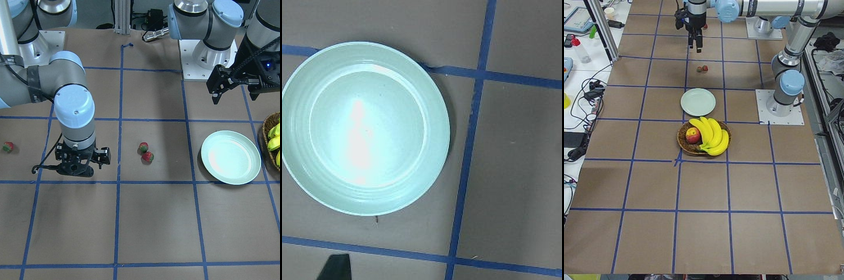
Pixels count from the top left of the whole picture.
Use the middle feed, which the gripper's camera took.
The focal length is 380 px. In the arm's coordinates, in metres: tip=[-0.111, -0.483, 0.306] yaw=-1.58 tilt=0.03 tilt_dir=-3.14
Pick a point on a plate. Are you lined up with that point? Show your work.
Plate: at (363, 129)
Spot straight below the gripper: (452, 141)
Offset right in the picture ≈ -0.104 m
Offset up in the picture ≈ 0.017 m
Picture right, in the arm's axes = (cos(yaw), sin(yaw)) = (cos(-1.58), sin(-1.58)) = (-0.009, -1.000)
Picture up, in the arm's axes = (-sin(yaw), cos(yaw)) = (1.000, -0.009)
Move = offset right × picture right + offset up × picture up = -0.104 × (-0.009, -1.000) + 0.017 × (1.000, -0.009) = (0.018, 0.104) m
New position = tip + move = (-0.111, -0.483) + (0.018, 0.104) = (-0.093, -0.379) m
Distance to move = √(0.018² + 0.104²) = 0.106 m
Lined up (within 0.02 m)? 0.106 ≥ 0.02, so no
